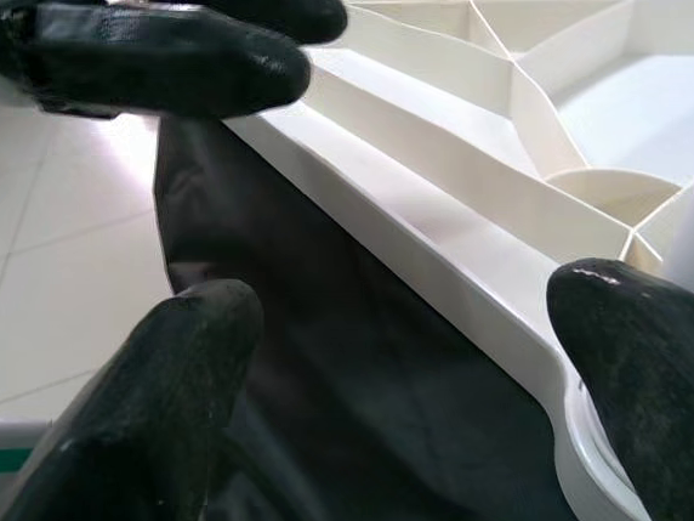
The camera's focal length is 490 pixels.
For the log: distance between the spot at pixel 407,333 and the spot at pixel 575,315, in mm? approx. 115 mm
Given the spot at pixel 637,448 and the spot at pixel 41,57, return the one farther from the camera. the spot at pixel 41,57
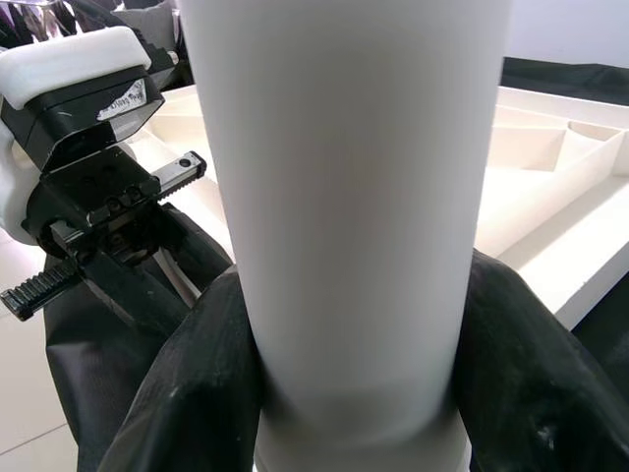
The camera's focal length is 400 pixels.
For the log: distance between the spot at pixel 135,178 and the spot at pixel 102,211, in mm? approx. 20 mm
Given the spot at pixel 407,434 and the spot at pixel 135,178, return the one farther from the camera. the spot at pixel 135,178
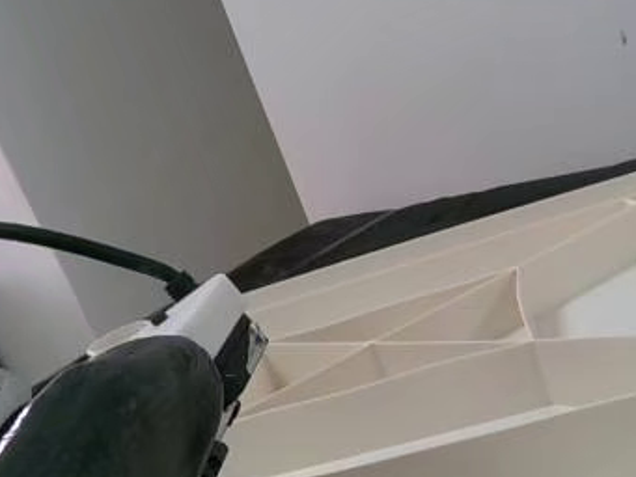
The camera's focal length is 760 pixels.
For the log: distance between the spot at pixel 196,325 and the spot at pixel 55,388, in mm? approx. 137 mm
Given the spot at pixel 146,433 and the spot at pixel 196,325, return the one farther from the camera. the spot at pixel 196,325
